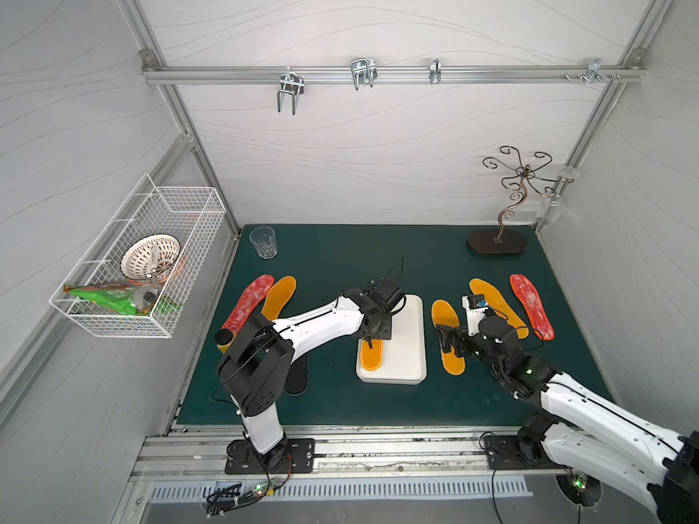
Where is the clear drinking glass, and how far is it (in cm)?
(263, 237), 115.9 cm
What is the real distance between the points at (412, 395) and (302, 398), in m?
0.292
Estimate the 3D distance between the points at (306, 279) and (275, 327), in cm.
58.8
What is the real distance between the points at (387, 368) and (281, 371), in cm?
48.3
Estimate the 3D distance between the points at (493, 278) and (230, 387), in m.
0.875
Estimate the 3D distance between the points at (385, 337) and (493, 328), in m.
0.281
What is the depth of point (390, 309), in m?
0.726
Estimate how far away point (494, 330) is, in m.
0.621
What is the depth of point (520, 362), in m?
0.631
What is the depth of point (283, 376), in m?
0.472
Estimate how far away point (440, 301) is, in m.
1.020
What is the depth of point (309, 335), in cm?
51.6
